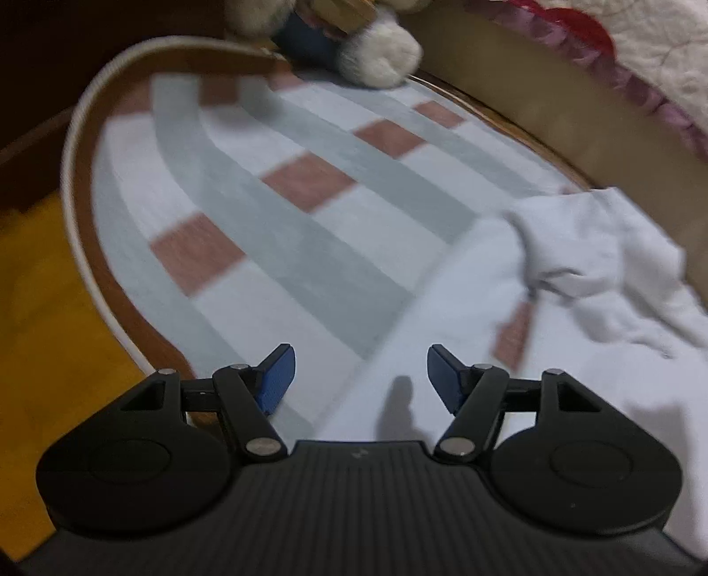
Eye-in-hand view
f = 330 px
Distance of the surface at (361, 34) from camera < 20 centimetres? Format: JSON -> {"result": false}
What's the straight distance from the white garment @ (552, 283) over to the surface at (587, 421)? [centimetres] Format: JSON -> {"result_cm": 23.7}
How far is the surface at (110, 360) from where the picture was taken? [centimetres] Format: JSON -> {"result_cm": 17.9}
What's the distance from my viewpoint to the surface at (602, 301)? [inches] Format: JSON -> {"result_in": 10.4}
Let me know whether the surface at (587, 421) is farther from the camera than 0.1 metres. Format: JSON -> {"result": false}
